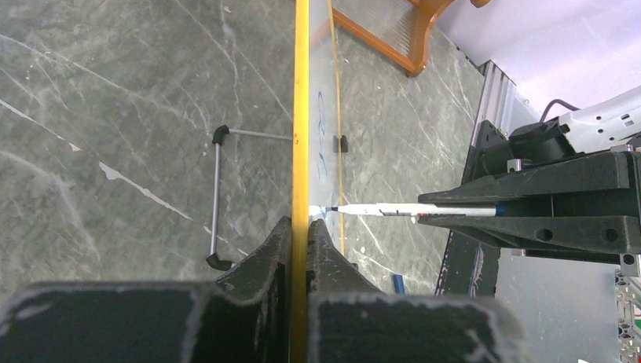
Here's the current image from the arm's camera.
what depth is the spot at [349, 135] at
Tell me briefly.
About 48.2 cm from the camera.
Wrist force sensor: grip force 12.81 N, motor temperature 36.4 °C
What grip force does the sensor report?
12.81 N
Which is further into the scene, the spot at [273, 238] or the spot at [489, 31]? Tell me briefly.
That would be the spot at [489, 31].
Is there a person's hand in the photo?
No
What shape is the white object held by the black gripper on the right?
Long, thin and rod-like
The marker at [410, 208] is how far from the camera? Tell me briefly.
25.7 cm, roughly.
Can you tell me which is farther away, the spot at [55, 170] or the spot at [206, 60]? Tell me briefly.
Probably the spot at [206, 60].
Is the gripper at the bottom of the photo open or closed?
It is closed on the yellow-edged board.
